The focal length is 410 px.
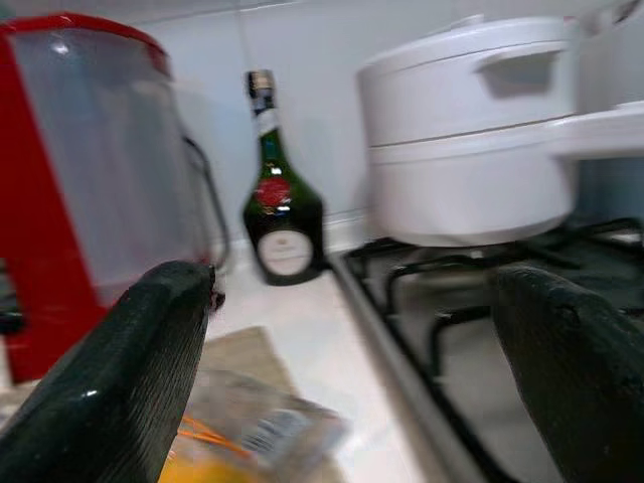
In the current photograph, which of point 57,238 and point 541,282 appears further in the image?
point 57,238

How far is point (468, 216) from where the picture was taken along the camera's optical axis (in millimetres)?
341

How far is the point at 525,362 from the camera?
8.5 centimetres

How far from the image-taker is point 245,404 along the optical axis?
23.5 cm

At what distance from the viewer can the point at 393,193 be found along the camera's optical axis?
0.38m

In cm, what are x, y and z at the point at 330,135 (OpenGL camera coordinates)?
(1.6, 13.7, -55.2)

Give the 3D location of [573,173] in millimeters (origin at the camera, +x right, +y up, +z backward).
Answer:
(217, 54, -346)

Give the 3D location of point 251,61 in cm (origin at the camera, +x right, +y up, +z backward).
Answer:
(-8.7, 22.6, -52.7)

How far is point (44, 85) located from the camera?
30.7 centimetres

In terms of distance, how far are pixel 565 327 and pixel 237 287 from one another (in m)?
0.45

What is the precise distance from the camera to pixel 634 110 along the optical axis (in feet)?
0.96

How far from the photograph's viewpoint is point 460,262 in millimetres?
367

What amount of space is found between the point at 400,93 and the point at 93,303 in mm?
315

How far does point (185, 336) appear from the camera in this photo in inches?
3.14

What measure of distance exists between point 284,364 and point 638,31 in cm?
46.4

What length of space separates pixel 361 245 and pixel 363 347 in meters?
0.27

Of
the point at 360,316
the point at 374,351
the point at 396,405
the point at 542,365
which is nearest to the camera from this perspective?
the point at 542,365

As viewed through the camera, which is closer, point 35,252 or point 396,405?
point 396,405

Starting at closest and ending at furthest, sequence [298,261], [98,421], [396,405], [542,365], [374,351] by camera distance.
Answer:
[98,421]
[542,365]
[396,405]
[374,351]
[298,261]

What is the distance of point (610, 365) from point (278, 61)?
1.769 ft

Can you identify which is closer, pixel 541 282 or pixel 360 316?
pixel 541 282

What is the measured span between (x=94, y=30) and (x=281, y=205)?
0.757 ft

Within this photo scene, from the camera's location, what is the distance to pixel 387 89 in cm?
35.5
